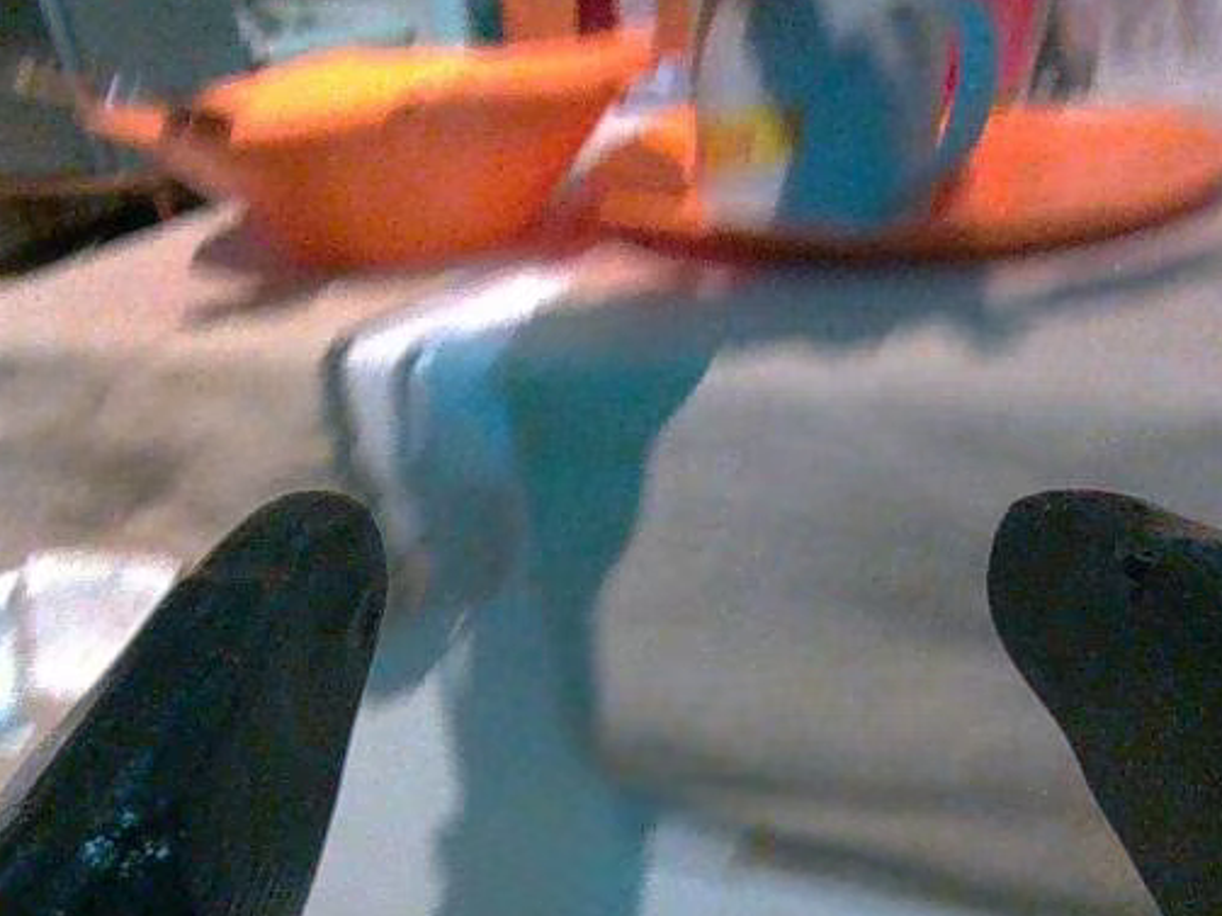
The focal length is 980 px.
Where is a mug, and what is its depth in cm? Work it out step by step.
Location: (827, 37)
Edge pixels: (693, 76), (993, 91)
Span in the image = √((993 − 693)² + (91 − 76)²) = 300 px
Actual span ≈ 8.8 cm
Depth = focal length × actual span / span in the image = 980 × 8.8 / 300 = 28.7 cm
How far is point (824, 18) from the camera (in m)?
0.270
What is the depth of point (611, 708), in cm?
28.4
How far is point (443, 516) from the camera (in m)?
0.288
